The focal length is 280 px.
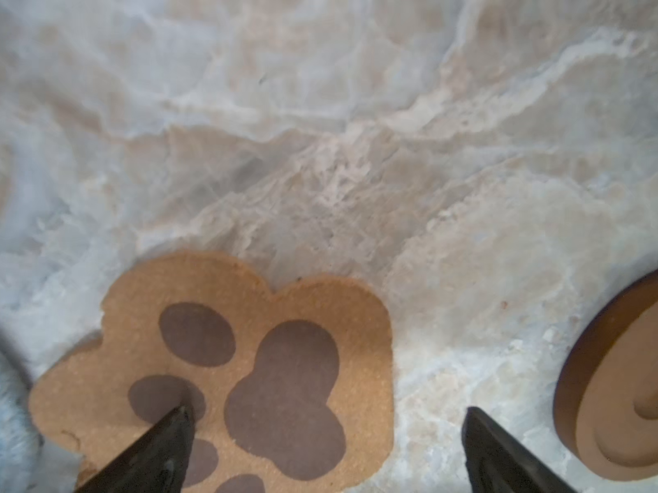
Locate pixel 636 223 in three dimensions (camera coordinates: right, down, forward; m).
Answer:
(0.123, -0.008, 0.116)

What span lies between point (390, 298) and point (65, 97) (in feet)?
0.358

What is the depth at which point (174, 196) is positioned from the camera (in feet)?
0.264

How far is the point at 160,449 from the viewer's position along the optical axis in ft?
0.229

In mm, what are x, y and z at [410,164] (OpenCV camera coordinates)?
(26, -24, 93)

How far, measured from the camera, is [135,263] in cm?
8.2

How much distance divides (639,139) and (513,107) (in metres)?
0.054

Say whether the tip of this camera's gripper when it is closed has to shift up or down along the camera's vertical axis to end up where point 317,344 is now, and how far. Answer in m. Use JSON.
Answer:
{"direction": "up", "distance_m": 0.024}

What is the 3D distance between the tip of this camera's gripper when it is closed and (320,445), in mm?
25

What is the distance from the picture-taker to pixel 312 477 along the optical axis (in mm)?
111

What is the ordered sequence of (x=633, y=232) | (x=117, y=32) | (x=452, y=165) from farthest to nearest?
(x=633, y=232) → (x=452, y=165) → (x=117, y=32)

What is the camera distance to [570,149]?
10.3cm

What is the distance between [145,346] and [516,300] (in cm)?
13.8

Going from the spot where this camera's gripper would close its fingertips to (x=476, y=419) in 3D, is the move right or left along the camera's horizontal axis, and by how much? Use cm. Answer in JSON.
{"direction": "right", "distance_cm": 4.8}

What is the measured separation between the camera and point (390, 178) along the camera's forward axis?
0.092m

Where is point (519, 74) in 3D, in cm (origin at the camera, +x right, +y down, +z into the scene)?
(6.0, -5.0, 9.3)

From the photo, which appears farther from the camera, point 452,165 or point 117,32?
point 452,165

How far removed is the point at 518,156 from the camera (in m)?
0.100

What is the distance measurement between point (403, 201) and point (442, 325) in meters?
0.050

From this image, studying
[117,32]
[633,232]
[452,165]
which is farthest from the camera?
[633,232]

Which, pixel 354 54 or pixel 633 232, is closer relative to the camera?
pixel 354 54

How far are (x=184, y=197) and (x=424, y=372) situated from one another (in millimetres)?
108

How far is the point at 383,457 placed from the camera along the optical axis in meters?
0.116

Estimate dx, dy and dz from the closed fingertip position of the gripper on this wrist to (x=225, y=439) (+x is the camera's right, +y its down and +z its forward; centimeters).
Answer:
(-3.5, 1.1, 0.8)

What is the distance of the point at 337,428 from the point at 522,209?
0.345 feet

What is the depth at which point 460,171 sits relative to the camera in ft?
0.317

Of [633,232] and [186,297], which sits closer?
[186,297]
